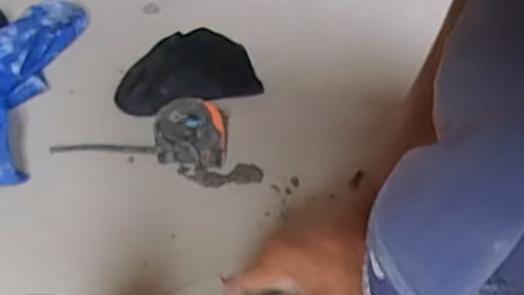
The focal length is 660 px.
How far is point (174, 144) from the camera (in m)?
0.634
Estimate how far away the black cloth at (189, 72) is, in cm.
72.0
